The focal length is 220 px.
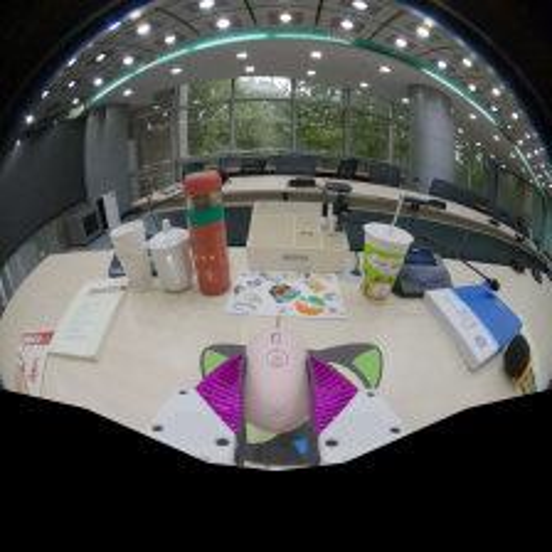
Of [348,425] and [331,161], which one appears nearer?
[348,425]

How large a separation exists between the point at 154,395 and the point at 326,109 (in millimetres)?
5551

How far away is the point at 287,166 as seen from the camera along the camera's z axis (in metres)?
2.434

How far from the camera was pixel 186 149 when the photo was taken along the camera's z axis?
163.94 inches

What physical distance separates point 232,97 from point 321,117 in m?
2.112

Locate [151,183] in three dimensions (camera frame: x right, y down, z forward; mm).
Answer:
(-3102, -2282, 4343)

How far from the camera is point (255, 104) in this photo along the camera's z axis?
372.8 cm

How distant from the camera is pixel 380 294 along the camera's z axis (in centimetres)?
35.8

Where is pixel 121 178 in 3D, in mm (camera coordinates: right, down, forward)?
(-3620, -2268, 3662)

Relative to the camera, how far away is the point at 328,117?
3.906m

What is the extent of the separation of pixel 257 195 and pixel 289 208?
1009 millimetres

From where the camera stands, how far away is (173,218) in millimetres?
1701

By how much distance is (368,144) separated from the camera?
4215 millimetres

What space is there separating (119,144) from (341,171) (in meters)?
4.874

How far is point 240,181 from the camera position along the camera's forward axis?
178.8 centimetres

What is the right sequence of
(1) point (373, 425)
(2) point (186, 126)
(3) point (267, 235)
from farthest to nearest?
(2) point (186, 126) > (3) point (267, 235) > (1) point (373, 425)

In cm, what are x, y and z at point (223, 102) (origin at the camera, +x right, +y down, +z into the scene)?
(-122.0, -396.0, 359.4)

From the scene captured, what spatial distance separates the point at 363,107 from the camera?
143.79 inches

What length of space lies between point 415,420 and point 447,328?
199 mm

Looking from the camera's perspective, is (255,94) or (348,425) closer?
(348,425)

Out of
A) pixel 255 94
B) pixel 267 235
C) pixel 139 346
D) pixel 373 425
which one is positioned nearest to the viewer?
pixel 373 425

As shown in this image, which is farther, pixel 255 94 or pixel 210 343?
pixel 255 94

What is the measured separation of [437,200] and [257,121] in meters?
4.293
